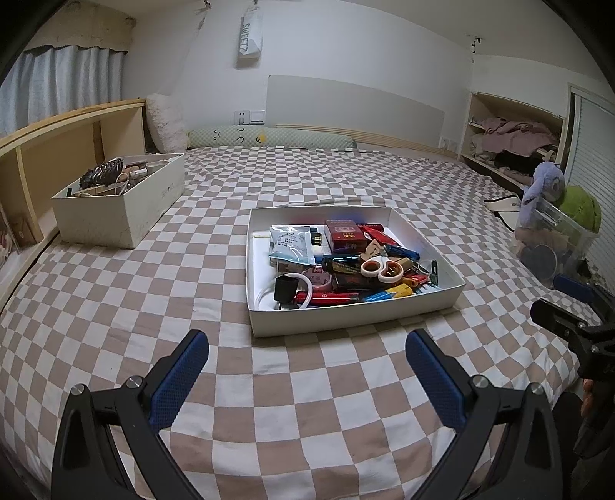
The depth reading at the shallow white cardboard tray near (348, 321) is 27.9 centimeters.
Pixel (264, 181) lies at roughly 69.0 centimeters from the camera.
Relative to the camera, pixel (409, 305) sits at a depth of 28.5 centimeters.
